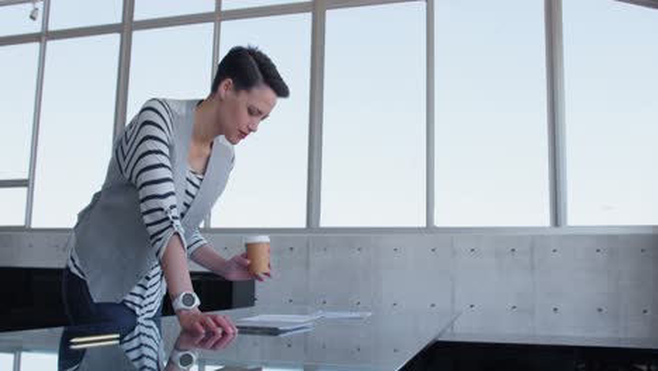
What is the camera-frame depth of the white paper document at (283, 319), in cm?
161.0
